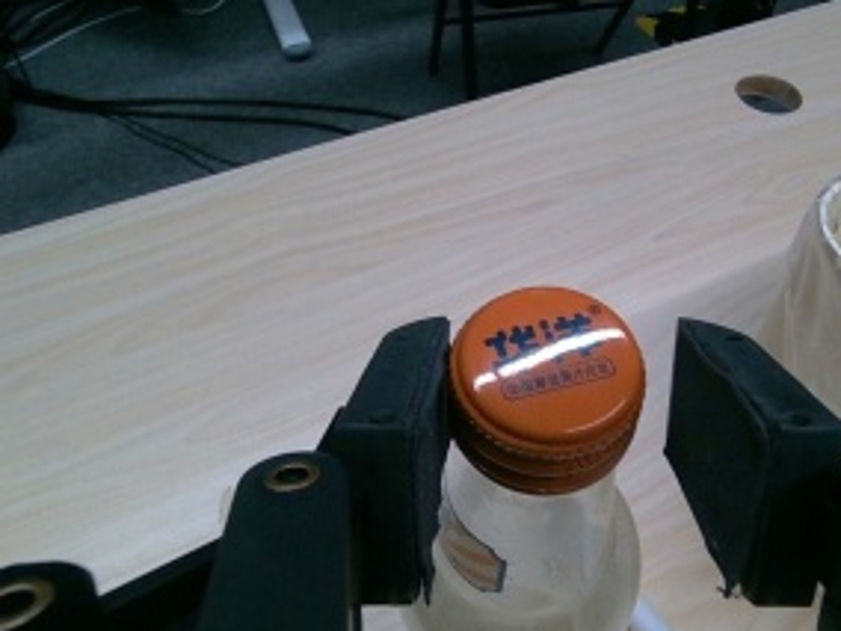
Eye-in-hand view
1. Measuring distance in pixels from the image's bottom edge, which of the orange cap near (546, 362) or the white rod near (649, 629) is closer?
the white rod
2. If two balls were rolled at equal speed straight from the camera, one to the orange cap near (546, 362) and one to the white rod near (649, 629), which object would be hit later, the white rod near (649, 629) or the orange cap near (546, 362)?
the white rod
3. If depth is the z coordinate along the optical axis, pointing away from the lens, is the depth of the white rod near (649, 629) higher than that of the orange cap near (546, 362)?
yes
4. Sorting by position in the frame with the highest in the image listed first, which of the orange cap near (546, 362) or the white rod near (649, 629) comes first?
the orange cap
